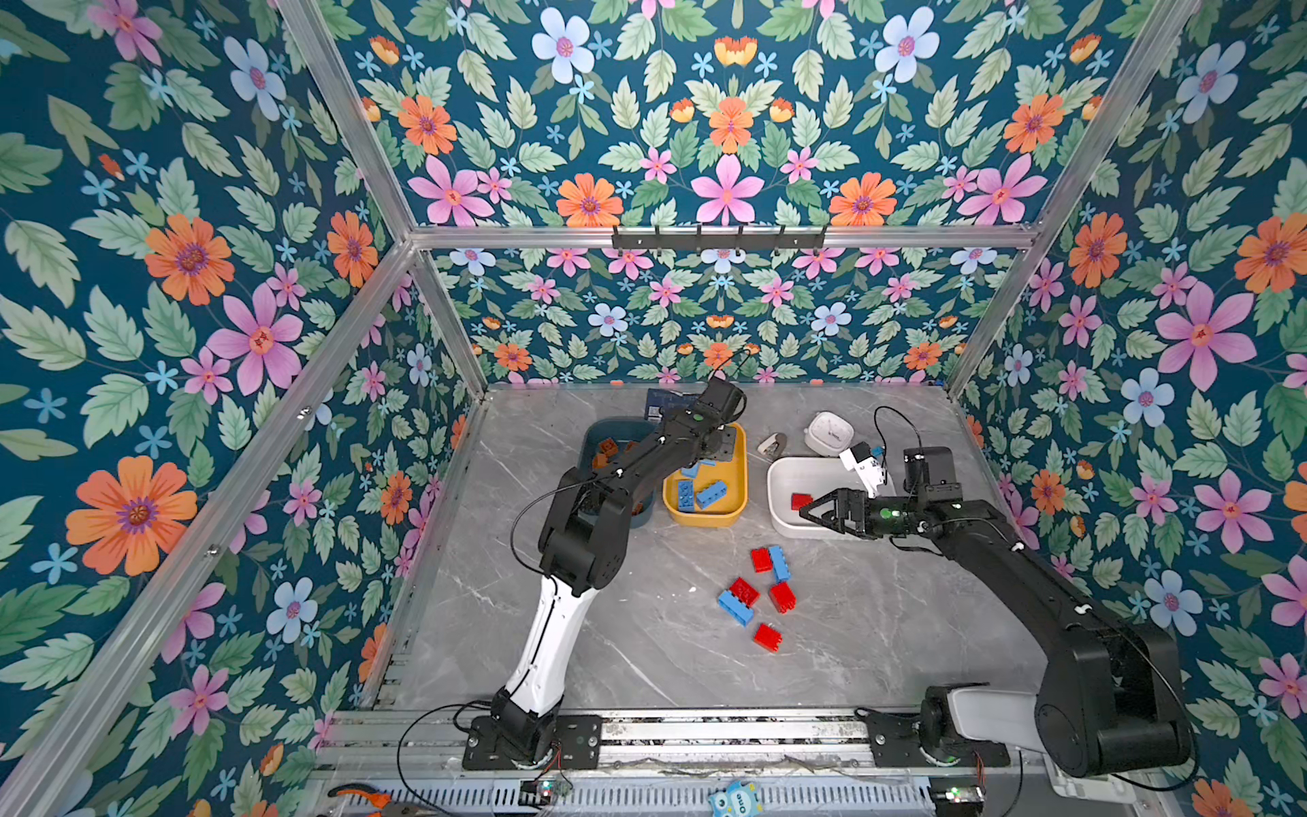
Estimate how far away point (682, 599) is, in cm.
89.4
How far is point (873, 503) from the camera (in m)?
0.747
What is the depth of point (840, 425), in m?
1.104
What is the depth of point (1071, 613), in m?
0.460
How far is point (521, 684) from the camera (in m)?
0.639
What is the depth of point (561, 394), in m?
1.210
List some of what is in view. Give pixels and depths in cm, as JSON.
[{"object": "red lego", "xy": [779, 594], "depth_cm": 88.1}, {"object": "red lego", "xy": [765, 636], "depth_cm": 85.3}, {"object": "small grey clip", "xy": [772, 446], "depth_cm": 108.7}]
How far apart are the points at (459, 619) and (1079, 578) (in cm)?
110.0
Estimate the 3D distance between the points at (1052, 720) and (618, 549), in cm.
45.8
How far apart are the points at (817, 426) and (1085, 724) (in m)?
0.733
